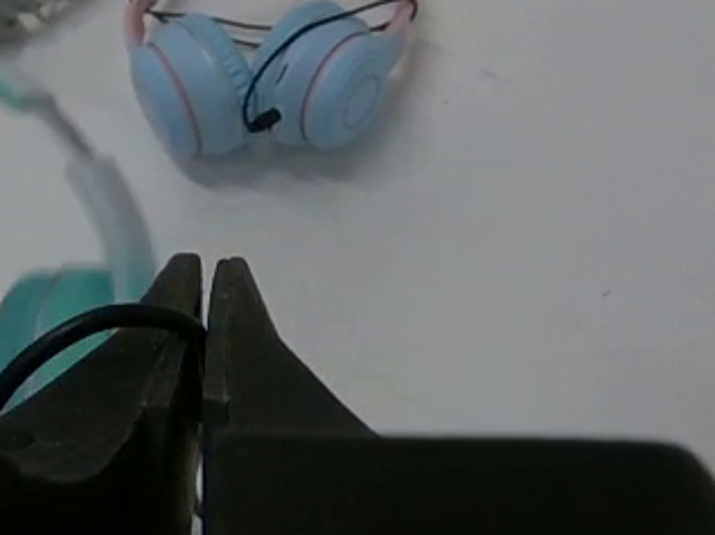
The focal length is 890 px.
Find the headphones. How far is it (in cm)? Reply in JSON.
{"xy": [310, 89], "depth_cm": 46.6}
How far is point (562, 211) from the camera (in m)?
0.478
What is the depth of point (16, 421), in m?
0.079
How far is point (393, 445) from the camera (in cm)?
3.3
